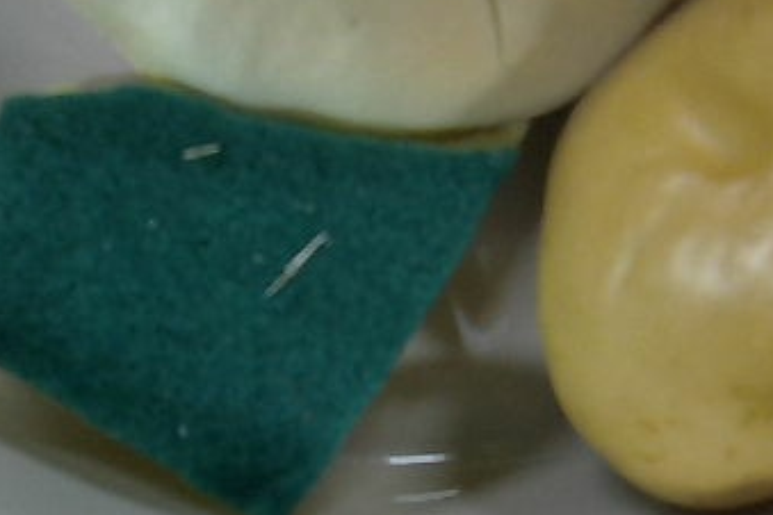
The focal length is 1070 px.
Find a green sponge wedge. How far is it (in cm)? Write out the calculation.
Location: (197, 270)
Edge pixels: (2, 110), (404, 341)
Size in pixels = √((404 - 2)² + (341 - 110)²) = 464 px
Real size ≈ 6.3 cm
Distance from the camera = focal length · real size / size in pixels = 1070 · 6.3 / 464 = 14.5 cm
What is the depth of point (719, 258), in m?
0.129
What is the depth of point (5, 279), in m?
0.146
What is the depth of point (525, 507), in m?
0.162
